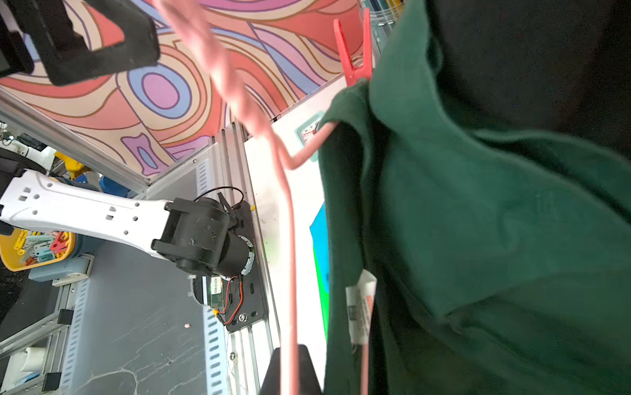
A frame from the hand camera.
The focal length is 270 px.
Of the point at (205, 144) and the point at (104, 383), is the latter farther from the camera?
Nope
From where this photo was taken, how far away is the point at (75, 36) (centimetres)? Round it. Say it as you would aloud.
Thirteen centimetres
Taking the point at (556, 387) as the reference, how far behind it is the point at (153, 191) in depth (centimetres)? Round it. Say it as you would aloud.
Forty-seven centimetres
Estimate how far from the lens the point at (243, 166) is. (in centimetres) Round it. Say it as you would aloud.
Fifty-three centimetres
Compute the depth of the point at (248, 71) in camera coordinates. (in centimetres) Round it. Say it as you would aloud.
Fifty-three centimetres
Work out how far the point at (243, 166) is from the point at (153, 191). (in centimetres) Round it. Say it as you would aloud.
Twenty-seven centimetres
Straight-line distance, the point at (556, 387) to the point at (248, 71) (centimetres)? Round it. Say it as you would aloud.
Fifty-seven centimetres
